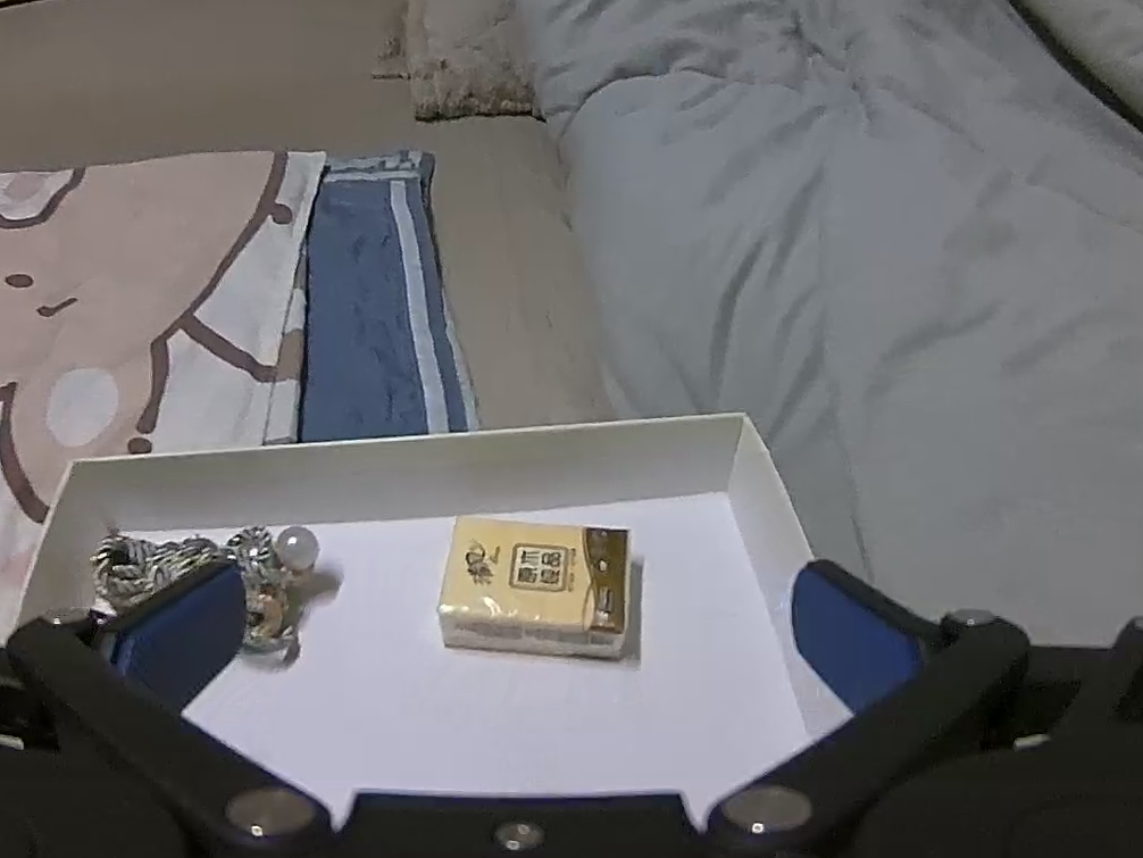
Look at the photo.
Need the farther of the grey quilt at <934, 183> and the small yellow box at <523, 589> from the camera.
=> grey quilt
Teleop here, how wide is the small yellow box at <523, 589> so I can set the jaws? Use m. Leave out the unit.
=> 0.076
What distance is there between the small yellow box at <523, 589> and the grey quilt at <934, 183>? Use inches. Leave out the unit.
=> 10.9
